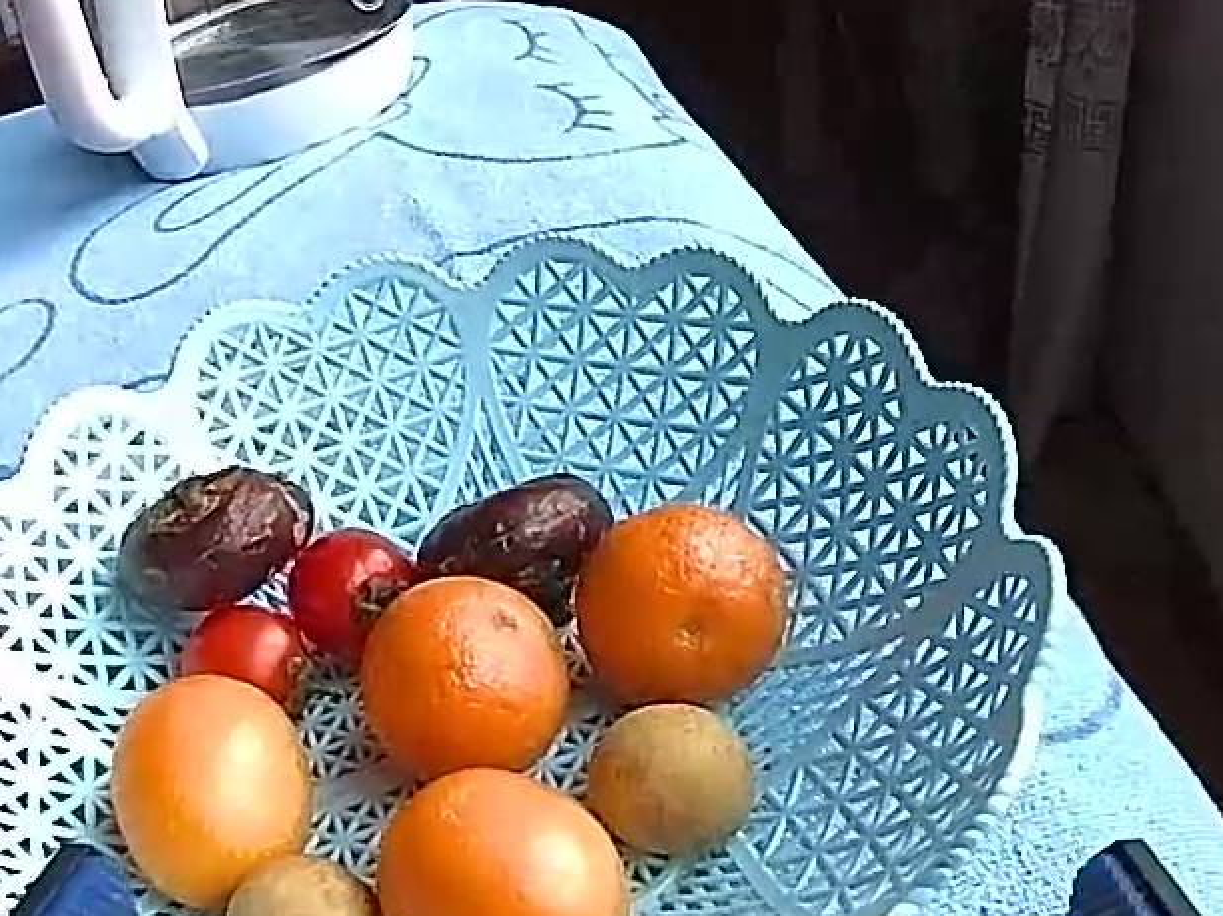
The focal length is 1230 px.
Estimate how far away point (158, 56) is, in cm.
45.0
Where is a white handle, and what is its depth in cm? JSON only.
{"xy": [144, 118], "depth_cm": 45.4}
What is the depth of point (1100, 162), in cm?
104.7
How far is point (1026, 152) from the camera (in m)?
1.060
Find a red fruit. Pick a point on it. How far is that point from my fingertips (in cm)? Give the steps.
Where the fingertips would meet: pixel (600, 857), depth ≈ 12.9 cm
Red fruit: pixel (344, 577), depth ≈ 24.8 cm
Ahead = object depth - fingertip depth = 24.8 - 12.9 = 11.9 cm
Right of the fingertips ≈ -5.1 cm
Down from the fingertips ≈ -2.5 cm
Total distance = √(ahead² + right² + down²) = √(11.9² + (-5.1)² + (-2.5)²) = 13.2 cm
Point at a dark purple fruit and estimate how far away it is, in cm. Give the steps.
Position in the image: (222, 533)
Edge pixels: (138, 596), (288, 481)
Size in pixels = √((288 - 138)² + (596 - 481)²) = 189 px
True size ≈ 4.0 cm
Distance from the camera = focal length × true size / size in pixels = 1230 × 4.0 / 189 = 26.0 cm
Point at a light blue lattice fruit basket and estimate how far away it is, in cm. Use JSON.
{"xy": [400, 398], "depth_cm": 29.2}
